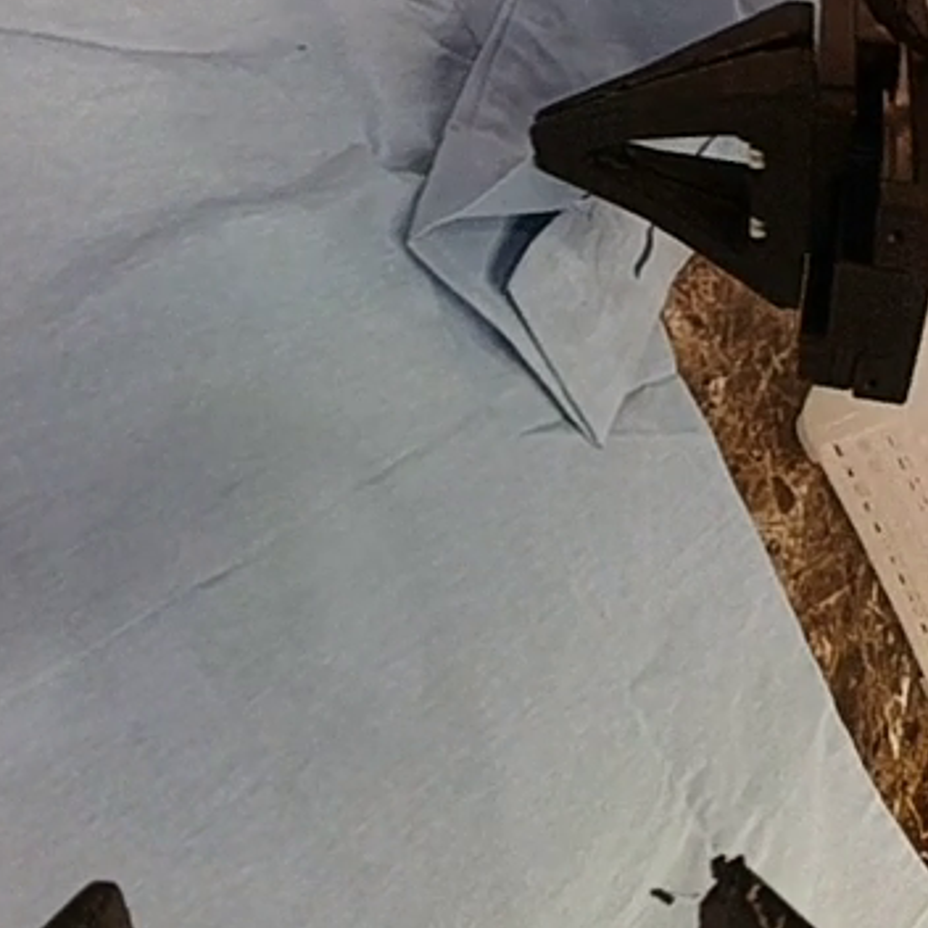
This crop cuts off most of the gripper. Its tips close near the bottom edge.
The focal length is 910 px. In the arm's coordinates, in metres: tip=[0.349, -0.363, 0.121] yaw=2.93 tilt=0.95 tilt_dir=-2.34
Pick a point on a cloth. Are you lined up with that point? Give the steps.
Cloth: pixel (143, 467)
Where the gripper would land, going straight down: (129, 843)
Gap right in the picture ≈ -0.002 m
Gap up in the picture ≈ 0.080 m
Picture right, in the arm's axes = (cos(yaw), sin(yaw)) = (cos(2.93), sin(2.93)) = (-0.978, 0.210)
Picture up, in the arm's axes = (-sin(yaw), cos(yaw)) = (-0.210, -0.978)
Move = gap right × picture right + gap up × picture up = -0.002 × (-0.978, 0.210) + 0.080 × (-0.210, -0.978) = (-0.015, -0.079) m
New position = tip + move = (0.349, -0.363) + (-0.015, -0.079) = (0.334, -0.442) m
Length of the move = √((-0.015)² + (-0.079)²) = 0.080 m
Lined up (within 0.02 m)? 0.080 ≥ 0.02, so no
